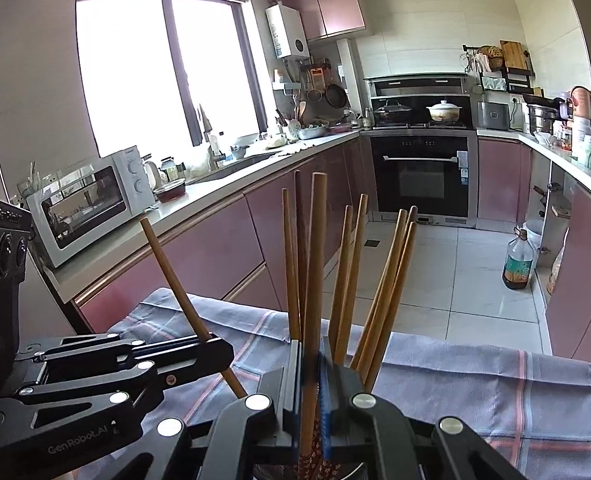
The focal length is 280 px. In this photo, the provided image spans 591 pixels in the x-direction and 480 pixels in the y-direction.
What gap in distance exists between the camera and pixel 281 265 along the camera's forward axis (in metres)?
1.315

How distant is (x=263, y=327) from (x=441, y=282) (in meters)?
1.419

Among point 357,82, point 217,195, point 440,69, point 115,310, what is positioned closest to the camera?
point 115,310

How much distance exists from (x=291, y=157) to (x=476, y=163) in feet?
4.536

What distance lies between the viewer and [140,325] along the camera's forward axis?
0.434 m

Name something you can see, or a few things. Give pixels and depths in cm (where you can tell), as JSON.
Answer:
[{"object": "oil bottle", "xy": [518, 264], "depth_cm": 118.3}, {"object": "cloth", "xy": [535, 411]}, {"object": "microwave", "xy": [90, 204], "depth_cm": 74.1}]

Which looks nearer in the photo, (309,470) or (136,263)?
(309,470)

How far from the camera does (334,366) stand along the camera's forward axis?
95 mm

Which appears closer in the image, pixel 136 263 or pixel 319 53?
pixel 136 263

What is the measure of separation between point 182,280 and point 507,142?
6.963ft

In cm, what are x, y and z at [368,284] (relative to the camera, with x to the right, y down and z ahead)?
(42.7, 25.6, 160.8)

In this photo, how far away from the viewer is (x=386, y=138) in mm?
2014

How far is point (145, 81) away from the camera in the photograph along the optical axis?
1.293m

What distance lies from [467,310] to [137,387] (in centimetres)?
151.0

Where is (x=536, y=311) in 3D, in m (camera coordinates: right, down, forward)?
(1.273, 0.327, 1.049)

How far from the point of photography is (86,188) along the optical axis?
0.721m

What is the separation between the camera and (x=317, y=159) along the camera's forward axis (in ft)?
5.206

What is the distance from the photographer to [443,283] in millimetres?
1464
